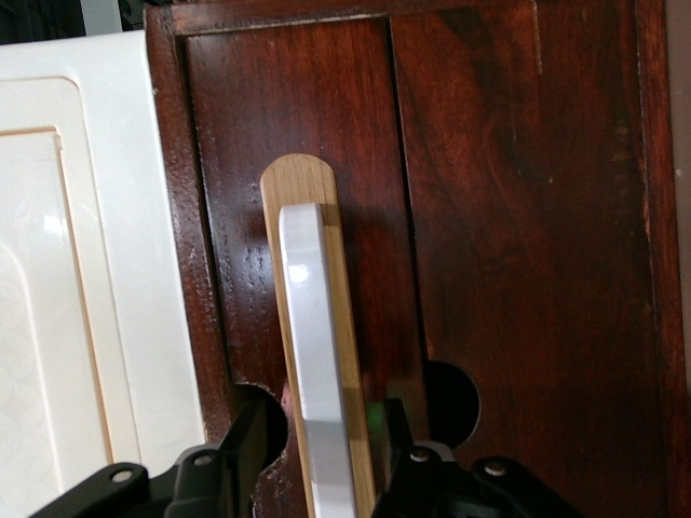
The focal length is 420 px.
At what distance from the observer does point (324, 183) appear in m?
0.16

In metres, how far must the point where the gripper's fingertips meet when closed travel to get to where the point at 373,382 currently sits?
0.03

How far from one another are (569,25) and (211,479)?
0.20 m

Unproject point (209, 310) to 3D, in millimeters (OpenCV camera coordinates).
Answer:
(-56, 18, 169)

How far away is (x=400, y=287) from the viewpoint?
170mm

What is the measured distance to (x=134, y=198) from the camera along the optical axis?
166 mm

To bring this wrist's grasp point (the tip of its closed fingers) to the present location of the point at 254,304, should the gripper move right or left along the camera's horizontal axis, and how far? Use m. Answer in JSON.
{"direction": "left", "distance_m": 0.026}

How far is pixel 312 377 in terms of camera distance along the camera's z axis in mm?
140

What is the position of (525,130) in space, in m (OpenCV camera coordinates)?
(0.071, -0.054, 0.167)

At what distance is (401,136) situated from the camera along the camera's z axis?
6.53 inches

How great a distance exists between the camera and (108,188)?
165mm

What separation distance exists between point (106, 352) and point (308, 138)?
120mm

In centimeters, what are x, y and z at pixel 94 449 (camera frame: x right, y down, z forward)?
(-10.7, 7.8, 17.5)

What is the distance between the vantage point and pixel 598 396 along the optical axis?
0.582 feet

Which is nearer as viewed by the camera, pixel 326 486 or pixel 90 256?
pixel 326 486

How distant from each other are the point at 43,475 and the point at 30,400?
0.03 meters

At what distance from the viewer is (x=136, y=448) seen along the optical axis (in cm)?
17.5

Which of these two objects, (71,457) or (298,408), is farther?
(71,457)

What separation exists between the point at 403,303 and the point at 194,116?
0.11 meters

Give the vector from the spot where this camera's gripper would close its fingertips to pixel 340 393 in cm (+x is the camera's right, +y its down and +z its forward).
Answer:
(0.9, -0.9, -2.1)

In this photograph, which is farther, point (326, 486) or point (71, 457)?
point (71, 457)

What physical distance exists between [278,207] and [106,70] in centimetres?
8.5

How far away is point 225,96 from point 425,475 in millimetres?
148

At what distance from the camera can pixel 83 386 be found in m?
0.17

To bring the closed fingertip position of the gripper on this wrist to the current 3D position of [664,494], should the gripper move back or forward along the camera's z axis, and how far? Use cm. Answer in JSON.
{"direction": "forward", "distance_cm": 1.9}
